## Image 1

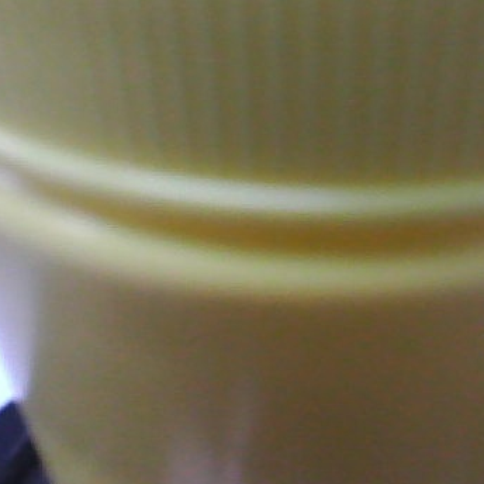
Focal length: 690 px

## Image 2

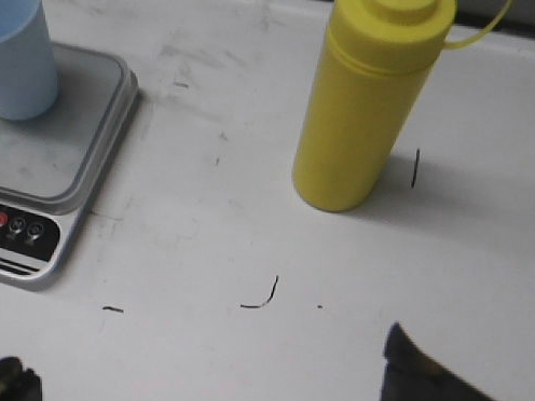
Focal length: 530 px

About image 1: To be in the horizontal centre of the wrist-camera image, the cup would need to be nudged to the left.
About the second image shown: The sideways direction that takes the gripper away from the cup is right.
